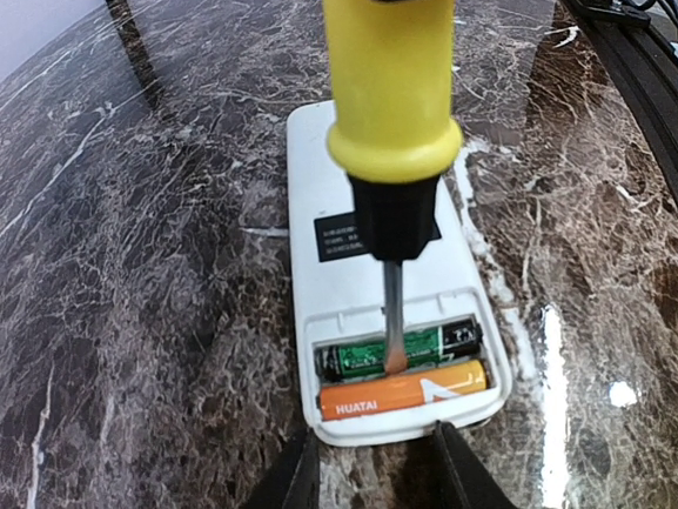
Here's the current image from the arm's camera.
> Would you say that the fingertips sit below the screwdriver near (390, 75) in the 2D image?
Yes
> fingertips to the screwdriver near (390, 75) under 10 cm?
Yes
